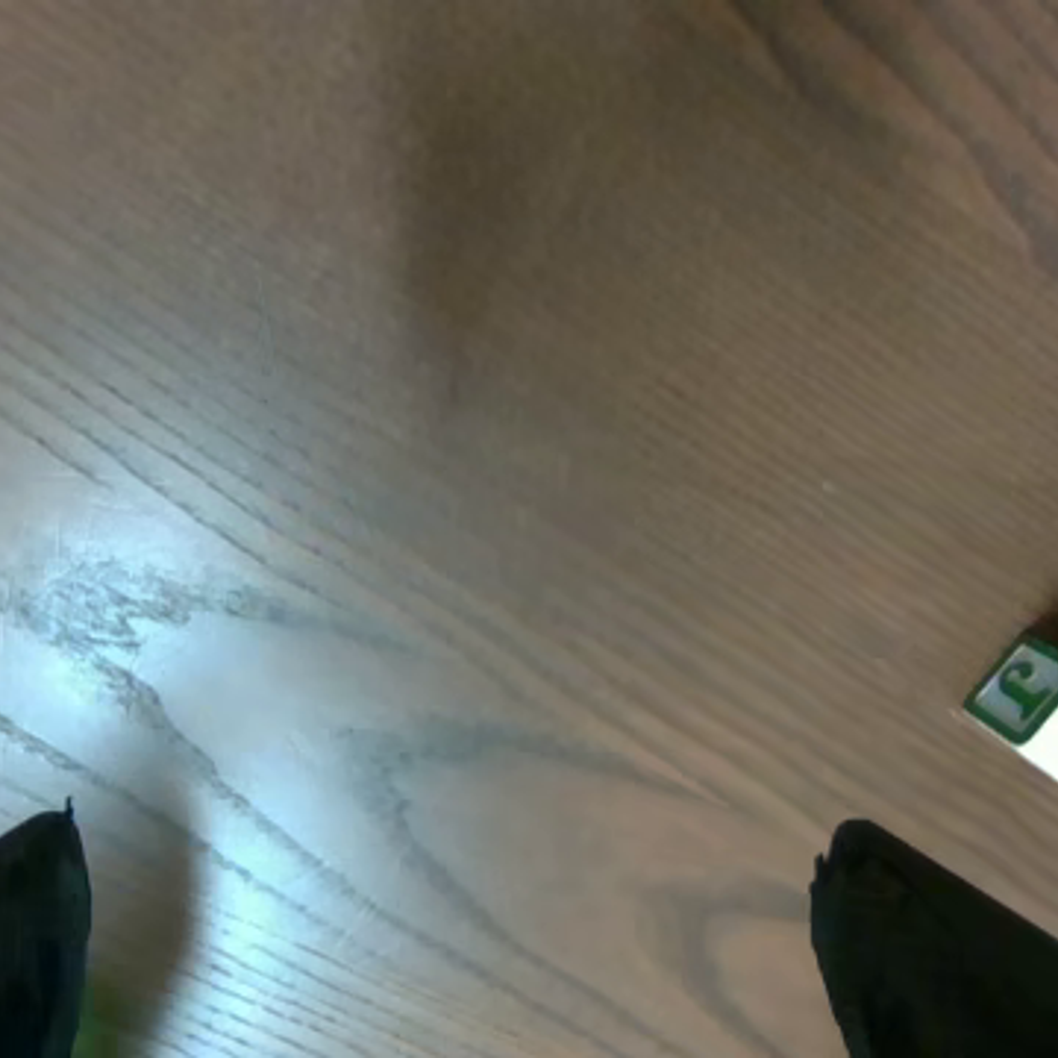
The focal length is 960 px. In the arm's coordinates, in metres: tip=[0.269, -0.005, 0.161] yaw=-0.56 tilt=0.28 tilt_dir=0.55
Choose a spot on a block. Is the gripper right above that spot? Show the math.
Block: at (1044, 700)
Spot straight below the gripper: (369, 527)
Offset right in the image ≈ 0.191 m
Offset up in the image ≈ -0.048 m
Image right, in the arm's axes = (cos(yaw), sin(yaw)) = (cos(-0.56), sin(-0.56)) = (0.847, -0.531)
Image up, in the arm's axes = (-sin(yaw), cos(yaw)) = (0.531, 0.847)
Move = offset right × image right + offset up × image up = 0.191 × (0.847, -0.531) + (-0.048) × (0.531, 0.847) = (0.136, -0.142) m
Goal = tip + move = (0.269, -0.005) + (0.136, -0.142) = (0.405, -0.147) m
Length of the move = √(0.136² + (-0.142)²) = 0.197 m
Lined up (within 0.02 m)? 0.197 ≥ 0.02, so no
